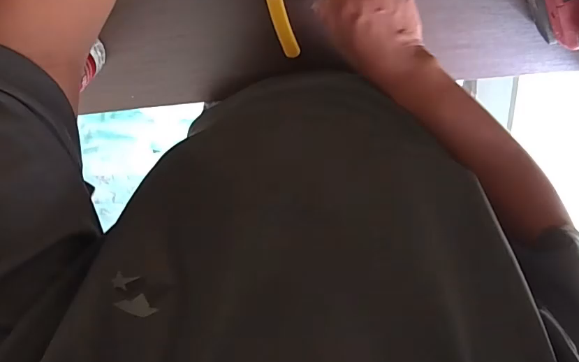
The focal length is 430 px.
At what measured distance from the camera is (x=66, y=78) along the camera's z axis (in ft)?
0.719

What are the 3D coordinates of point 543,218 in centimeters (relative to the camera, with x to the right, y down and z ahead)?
(21.8, 3.9, 32.1)

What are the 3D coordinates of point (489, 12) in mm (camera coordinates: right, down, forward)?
(238, -185, 432)

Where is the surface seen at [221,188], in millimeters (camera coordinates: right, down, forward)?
(-44, 5, 278)

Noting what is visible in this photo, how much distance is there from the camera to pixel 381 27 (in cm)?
35.9

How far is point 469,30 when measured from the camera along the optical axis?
0.448 meters

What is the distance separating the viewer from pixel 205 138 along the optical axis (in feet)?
1.131

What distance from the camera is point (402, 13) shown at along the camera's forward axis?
36.2cm

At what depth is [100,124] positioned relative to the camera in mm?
1678

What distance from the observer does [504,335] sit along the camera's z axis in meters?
0.212

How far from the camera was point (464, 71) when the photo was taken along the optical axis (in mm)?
484

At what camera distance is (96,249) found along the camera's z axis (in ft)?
0.694
